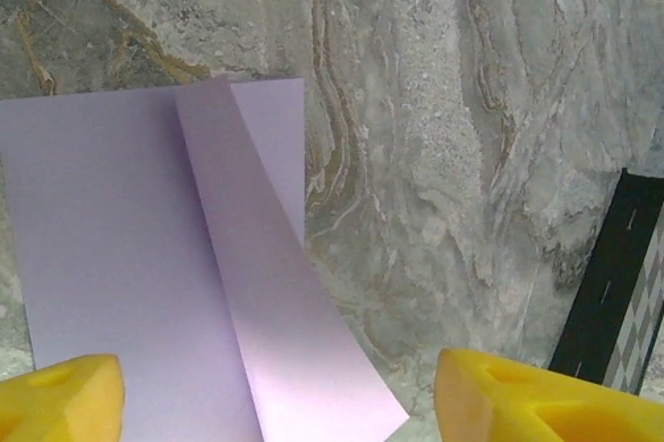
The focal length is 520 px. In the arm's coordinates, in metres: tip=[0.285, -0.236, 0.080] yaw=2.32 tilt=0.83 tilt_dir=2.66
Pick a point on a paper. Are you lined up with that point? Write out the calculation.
Paper: pixel (119, 269)
Where the gripper would land, going straight down: (100, 281)
Error right in the picture ≈ 0.006 m
Error up in the picture ≈ 0.002 m
Picture right, in the arm's axes = (cos(yaw), sin(yaw)) = (cos(2.32), sin(2.32)) = (-0.681, 0.732)
Picture up, in the arm's axes = (-sin(yaw), cos(yaw)) = (-0.732, -0.681)
Move = error right × picture right + error up × picture up = 0.006 × (-0.681, 0.732) + 0.002 × (-0.732, -0.681) = (-0.006, 0.003) m
Goal = tip + move = (0.285, -0.236) + (-0.006, 0.003) = (0.279, -0.233) m
Distance to move = √((-0.006)² + 0.003²) = 0.007 m
Lined up (within 0.02 m)? 0.007 < 0.02, so yes
